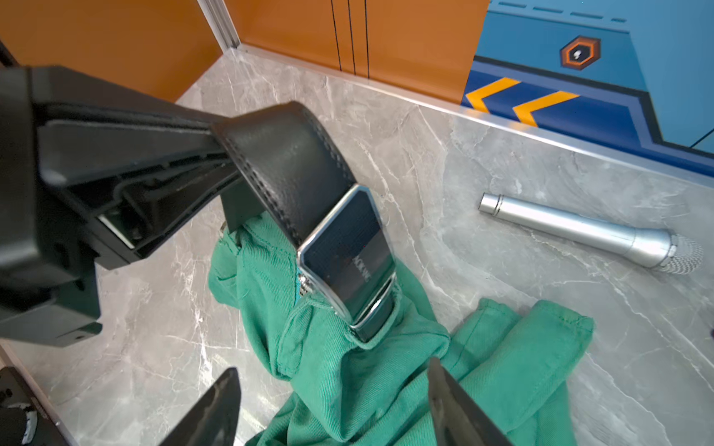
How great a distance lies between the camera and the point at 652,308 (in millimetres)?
370

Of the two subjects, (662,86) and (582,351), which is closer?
(582,351)

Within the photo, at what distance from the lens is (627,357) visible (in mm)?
350

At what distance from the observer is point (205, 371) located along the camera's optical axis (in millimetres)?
372

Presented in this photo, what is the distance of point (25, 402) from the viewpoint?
1.183 ft

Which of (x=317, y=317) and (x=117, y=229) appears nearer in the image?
(x=117, y=229)

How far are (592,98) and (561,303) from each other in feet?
0.973

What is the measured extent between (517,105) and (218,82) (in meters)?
0.635

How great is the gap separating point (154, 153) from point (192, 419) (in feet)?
0.269

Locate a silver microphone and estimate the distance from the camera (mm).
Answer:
[584,232], 389 mm

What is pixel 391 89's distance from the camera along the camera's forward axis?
57.7 cm

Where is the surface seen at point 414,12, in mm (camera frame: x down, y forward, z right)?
(-327, 474, 93)

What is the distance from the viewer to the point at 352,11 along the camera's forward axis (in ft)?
1.715

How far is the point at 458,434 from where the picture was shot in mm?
80

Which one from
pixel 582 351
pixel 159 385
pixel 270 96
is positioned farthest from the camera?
pixel 270 96

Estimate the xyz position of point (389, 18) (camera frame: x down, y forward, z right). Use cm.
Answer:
(-33.8, 50.1, 5.5)

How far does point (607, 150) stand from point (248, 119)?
1.887 feet

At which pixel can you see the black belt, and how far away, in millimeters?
(290, 159), 111 millimeters

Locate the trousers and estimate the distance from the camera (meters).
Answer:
[375,401], 0.271 meters

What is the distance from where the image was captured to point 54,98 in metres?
0.082
